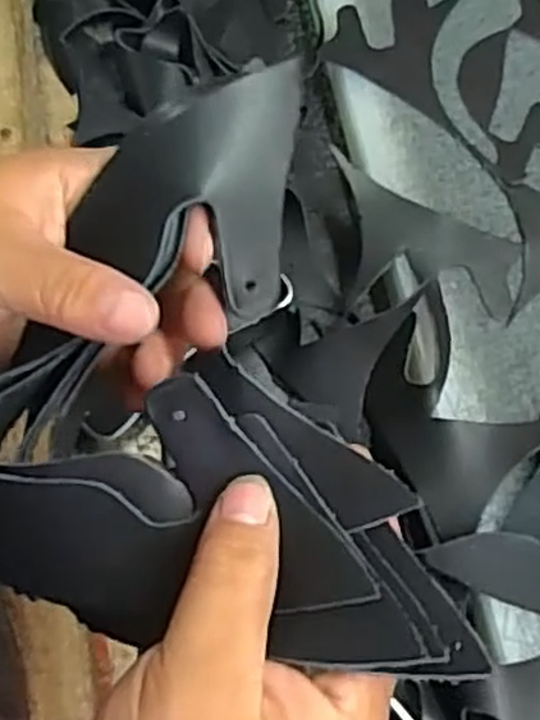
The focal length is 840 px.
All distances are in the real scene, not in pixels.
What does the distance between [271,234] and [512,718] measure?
257 millimetres

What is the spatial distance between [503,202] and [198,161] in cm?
28.2

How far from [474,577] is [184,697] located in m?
0.241

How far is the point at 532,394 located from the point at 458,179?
13.8cm

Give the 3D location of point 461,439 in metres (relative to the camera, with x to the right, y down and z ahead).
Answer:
(0.100, 0.041, 0.447)

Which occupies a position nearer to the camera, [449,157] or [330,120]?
[449,157]

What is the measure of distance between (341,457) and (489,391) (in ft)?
0.741

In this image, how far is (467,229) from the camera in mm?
492

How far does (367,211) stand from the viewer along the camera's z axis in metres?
0.490

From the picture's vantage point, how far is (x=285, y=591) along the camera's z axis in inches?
9.65

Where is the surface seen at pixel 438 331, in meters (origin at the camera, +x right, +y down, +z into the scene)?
(0.092, -0.016, 0.459)

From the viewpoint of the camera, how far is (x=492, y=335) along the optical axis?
47.0cm

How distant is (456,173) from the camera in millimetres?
504

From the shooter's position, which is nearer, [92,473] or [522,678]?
[92,473]

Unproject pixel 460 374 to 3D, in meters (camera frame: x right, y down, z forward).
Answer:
(0.103, 0.007, 0.460)

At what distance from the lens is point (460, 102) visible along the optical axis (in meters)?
0.525

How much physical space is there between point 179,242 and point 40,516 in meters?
0.092

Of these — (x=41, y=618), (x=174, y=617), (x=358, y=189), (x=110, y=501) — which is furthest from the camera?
(x=358, y=189)

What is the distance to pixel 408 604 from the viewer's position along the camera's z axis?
23.1 centimetres

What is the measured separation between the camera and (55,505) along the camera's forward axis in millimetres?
253

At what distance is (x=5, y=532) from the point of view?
0.858 feet

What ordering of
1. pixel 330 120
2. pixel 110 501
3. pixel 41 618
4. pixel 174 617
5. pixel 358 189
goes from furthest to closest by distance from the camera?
pixel 330 120, pixel 358 189, pixel 41 618, pixel 110 501, pixel 174 617

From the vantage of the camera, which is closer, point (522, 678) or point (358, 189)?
point (522, 678)
